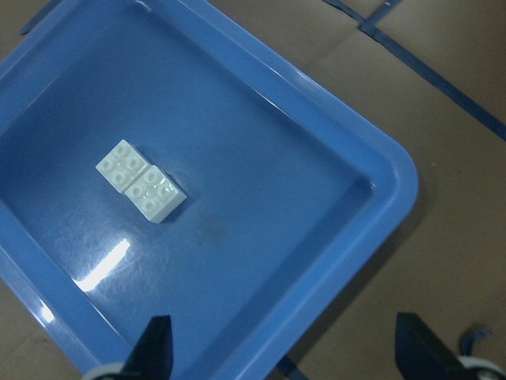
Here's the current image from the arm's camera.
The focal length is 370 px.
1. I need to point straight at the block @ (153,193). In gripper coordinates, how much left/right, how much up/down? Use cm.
9.1 centimetres to the left, then 4.4 centimetres up.
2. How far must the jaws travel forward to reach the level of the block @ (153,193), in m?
Approx. 0.130 metres.
